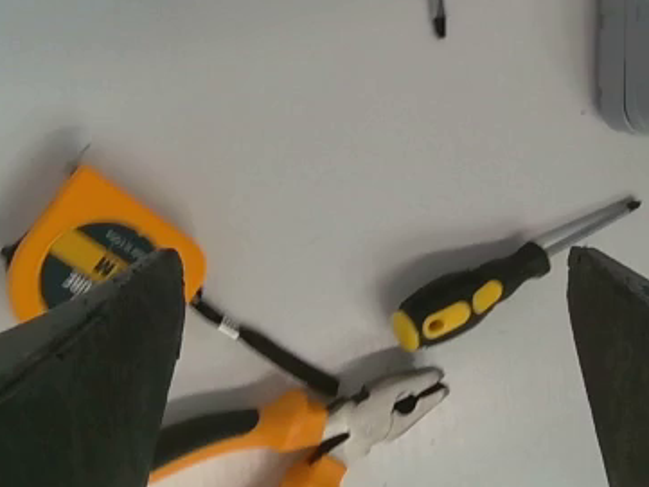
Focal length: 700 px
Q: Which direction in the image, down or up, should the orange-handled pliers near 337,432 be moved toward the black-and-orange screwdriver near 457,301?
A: up
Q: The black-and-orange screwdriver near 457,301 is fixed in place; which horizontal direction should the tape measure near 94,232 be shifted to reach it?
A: right
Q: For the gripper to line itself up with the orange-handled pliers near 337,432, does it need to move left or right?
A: left
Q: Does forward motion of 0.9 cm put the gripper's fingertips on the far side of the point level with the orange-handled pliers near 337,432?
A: no
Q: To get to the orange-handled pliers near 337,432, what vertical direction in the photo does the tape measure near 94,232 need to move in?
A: down
